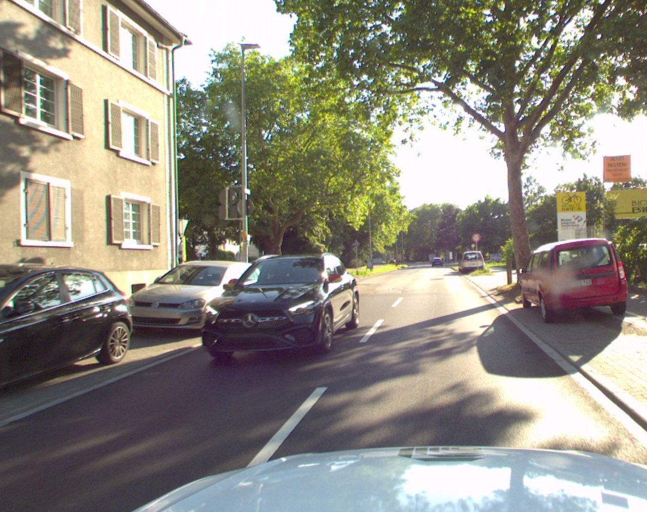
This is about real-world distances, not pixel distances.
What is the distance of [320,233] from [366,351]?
46013mm

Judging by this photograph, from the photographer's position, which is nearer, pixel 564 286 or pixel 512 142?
pixel 564 286

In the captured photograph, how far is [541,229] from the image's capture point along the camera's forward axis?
6413 cm

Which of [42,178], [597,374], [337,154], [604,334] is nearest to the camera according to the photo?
[597,374]

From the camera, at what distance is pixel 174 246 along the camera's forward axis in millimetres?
20489

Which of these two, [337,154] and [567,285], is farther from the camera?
[337,154]

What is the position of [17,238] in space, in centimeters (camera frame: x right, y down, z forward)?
(-682, -40, 1366)

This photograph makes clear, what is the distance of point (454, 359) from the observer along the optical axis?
691 cm

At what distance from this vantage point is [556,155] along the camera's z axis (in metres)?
21.3

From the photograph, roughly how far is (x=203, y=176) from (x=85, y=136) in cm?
2409

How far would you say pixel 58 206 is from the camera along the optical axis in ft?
48.7

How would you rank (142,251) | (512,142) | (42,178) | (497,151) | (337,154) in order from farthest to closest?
(337,154)
(497,151)
(142,251)
(512,142)
(42,178)

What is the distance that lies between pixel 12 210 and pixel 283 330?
8.64 m

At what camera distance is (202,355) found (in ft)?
28.9

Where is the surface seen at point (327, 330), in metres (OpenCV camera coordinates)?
(0.15, 1.16, 8.23)

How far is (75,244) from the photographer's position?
15.5 m

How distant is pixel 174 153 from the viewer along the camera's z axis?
20.5m

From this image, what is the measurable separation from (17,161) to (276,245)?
34.5m

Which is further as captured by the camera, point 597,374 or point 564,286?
point 564,286

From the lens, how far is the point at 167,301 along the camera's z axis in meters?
10.6

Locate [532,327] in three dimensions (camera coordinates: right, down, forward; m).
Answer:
(4.09, 1.38, 9.33)

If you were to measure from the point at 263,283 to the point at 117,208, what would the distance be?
10.0 meters

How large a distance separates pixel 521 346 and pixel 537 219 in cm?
6239
